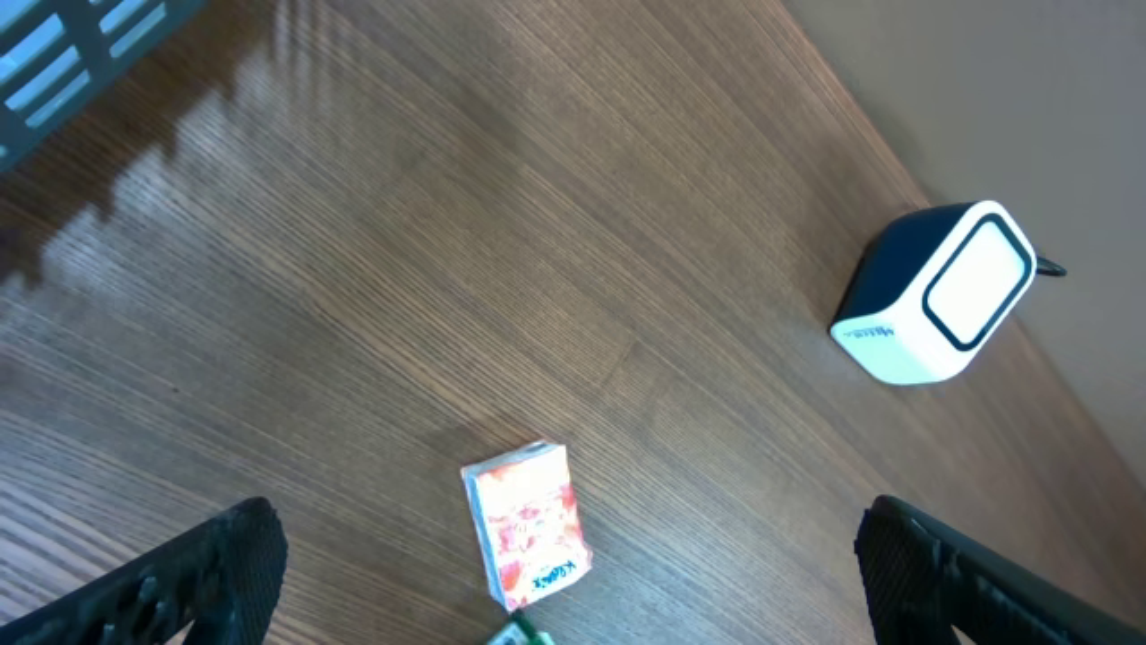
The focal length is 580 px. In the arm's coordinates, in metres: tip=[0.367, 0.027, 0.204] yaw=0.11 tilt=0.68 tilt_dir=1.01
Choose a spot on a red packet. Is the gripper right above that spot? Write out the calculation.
Red packet: pixel (520, 490)
Going straight down, the gripper lands at: (373, 413)
Offset right in the image ≈ 0.067 m
Offset up in the image ≈ -0.038 m
Image right, in the arm's axes = (cos(yaw), sin(yaw)) = (cos(0.11), sin(0.11)) = (0.994, 0.110)
Image up, in the arm's axes = (-sin(yaw), cos(yaw)) = (-0.110, 0.994)
Move = offset right × image right + offset up × image up = 0.067 × (0.994, 0.110) + (-0.038) × (-0.110, 0.994) = (0.071, -0.030) m
Target = tip + move = (0.367, 0.027) + (0.071, -0.030) = (0.438, -0.003) m
Length of the move = √(0.071² + (-0.030)²) = 0.077 m
Lined up (within 0.02 m)? 0.077 ≥ 0.02, so no
